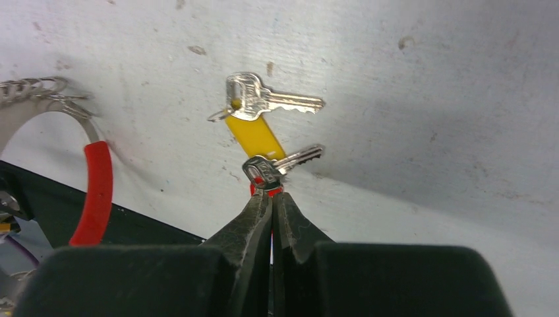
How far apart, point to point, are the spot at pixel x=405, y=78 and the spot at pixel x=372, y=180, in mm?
Approximately 57 millimeters.
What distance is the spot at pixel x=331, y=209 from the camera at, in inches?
It's 7.0 inches away.
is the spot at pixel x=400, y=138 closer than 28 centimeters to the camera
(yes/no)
yes
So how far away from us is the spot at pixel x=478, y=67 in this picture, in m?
0.113 meters from the camera.
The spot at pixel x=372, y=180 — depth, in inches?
It's about 6.2 inches away.
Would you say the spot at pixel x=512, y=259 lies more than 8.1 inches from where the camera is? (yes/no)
no
